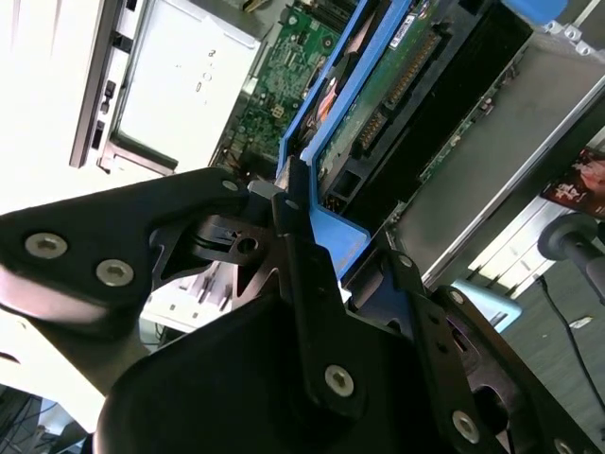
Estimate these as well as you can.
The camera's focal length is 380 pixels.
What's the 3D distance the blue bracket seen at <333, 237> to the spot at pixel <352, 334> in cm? 5.5 centimeters.
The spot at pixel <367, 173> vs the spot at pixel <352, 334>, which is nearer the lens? The spot at pixel <352, 334>.
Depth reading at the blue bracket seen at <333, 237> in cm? 13.6 centimeters.
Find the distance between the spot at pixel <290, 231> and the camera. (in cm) 10.6 centimeters.
